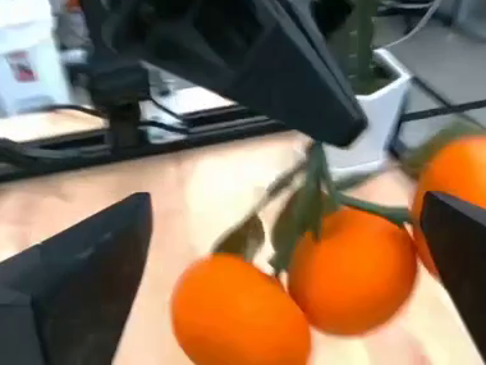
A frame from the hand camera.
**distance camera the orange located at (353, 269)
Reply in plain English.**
From the viewpoint of this photo, the orange located at (353, 269) is 0.12 metres away.

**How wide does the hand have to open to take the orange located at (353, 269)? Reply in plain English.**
The orange located at (353, 269) is roughly 0.03 metres across.

